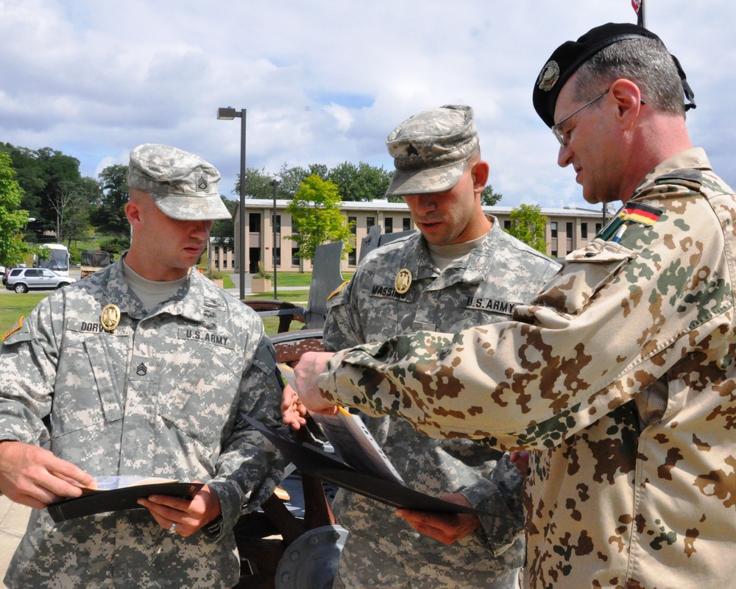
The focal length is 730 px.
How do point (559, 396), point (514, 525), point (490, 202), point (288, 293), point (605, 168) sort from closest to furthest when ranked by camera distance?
point (559, 396) < point (605, 168) < point (514, 525) < point (288, 293) < point (490, 202)

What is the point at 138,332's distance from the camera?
8.13 feet

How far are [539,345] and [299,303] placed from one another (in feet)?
79.2

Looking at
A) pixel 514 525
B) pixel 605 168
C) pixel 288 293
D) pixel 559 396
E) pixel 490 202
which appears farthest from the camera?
pixel 490 202

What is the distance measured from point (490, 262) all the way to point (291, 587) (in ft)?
5.12

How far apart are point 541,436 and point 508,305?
101cm

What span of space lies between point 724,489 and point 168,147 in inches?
82.4

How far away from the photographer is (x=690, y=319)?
56.5 inches

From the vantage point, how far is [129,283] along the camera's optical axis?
103 inches

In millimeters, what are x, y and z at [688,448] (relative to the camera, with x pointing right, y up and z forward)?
(646, -309, 1470)

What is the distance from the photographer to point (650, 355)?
1.44m

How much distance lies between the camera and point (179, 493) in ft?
6.83

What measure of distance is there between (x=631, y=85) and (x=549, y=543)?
41.1 inches

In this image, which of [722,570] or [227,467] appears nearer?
[722,570]

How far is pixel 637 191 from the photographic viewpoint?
5.19 ft

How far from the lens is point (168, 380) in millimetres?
2449

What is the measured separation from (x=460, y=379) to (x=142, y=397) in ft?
4.34

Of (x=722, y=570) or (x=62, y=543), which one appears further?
(x=62, y=543)

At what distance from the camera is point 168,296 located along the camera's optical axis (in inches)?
103

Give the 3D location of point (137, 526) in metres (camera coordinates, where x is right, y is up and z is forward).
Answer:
(-0.74, -0.75, 2.35)

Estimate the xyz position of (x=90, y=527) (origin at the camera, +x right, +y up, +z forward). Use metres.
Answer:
(-0.88, -0.74, 2.32)

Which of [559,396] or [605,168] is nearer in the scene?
[559,396]

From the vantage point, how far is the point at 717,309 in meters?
1.43
